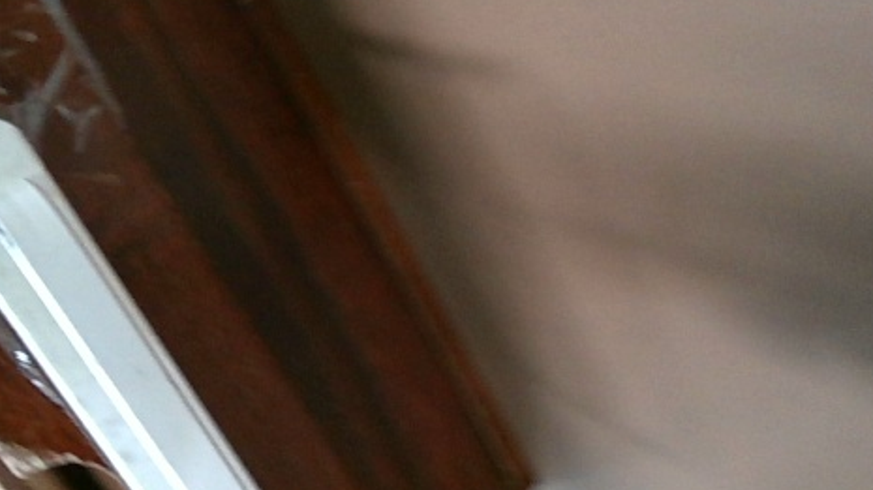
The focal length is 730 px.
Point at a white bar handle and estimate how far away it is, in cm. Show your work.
Pixel: (136, 408)
Edge pixels: (94, 441), (183, 377)
Apparent size = sqrt((183 - 94)**2 + (441 - 377)**2) = 110 px
Real size ~ 3.1 cm
Depth = focal length * real size / apparent size = 730 * 3.1 / 110 = 20.6 cm
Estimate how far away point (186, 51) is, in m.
0.32
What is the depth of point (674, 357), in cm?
27.4
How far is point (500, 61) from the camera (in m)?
0.25
